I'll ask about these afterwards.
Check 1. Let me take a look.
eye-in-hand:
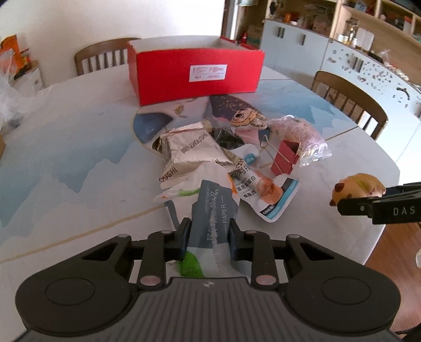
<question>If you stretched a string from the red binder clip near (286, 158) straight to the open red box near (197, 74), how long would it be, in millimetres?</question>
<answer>241</answer>
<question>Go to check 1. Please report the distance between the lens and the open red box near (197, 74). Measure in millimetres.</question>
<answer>347</answer>
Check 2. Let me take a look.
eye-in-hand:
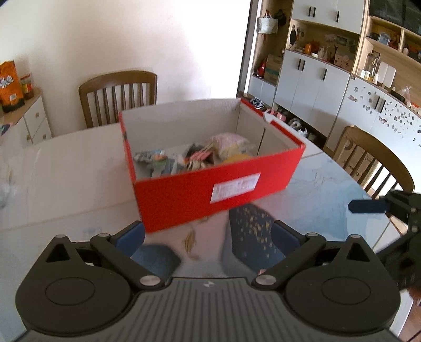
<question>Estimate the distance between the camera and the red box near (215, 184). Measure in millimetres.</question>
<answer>259</answer>
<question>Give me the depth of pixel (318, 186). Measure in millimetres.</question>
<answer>398</answer>
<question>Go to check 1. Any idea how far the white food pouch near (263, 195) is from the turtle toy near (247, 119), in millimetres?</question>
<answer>124</answer>
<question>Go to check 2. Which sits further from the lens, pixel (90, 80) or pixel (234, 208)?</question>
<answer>pixel (90, 80)</answer>
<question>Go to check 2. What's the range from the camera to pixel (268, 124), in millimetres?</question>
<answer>374</answer>
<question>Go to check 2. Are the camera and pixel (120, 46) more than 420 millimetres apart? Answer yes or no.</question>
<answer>Yes.</answer>
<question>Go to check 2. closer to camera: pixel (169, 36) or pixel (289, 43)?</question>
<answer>pixel (169, 36)</answer>
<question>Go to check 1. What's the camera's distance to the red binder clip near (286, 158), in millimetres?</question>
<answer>229</answer>
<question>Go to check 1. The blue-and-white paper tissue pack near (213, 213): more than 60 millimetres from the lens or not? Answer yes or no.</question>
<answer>Yes.</answer>
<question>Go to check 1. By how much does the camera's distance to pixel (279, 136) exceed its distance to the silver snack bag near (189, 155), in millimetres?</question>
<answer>99</answer>
